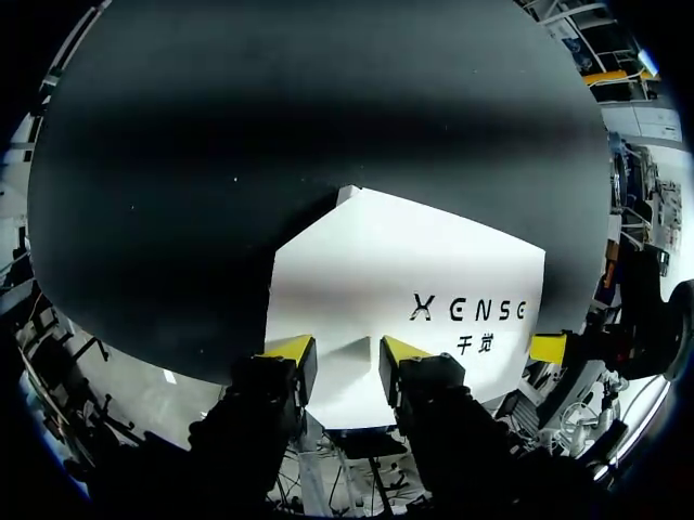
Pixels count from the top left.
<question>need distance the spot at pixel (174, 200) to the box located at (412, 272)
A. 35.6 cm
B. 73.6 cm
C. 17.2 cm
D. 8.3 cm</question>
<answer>C</answer>
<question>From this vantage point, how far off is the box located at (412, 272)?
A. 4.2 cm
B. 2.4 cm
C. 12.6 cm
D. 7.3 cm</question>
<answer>C</answer>
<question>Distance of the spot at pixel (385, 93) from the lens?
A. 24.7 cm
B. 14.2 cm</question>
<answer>B</answer>
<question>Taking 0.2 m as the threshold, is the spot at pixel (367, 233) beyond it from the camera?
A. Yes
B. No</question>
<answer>B</answer>
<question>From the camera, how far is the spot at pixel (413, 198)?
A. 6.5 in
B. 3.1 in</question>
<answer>A</answer>
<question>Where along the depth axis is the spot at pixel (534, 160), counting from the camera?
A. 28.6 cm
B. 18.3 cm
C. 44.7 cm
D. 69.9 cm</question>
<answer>B</answer>
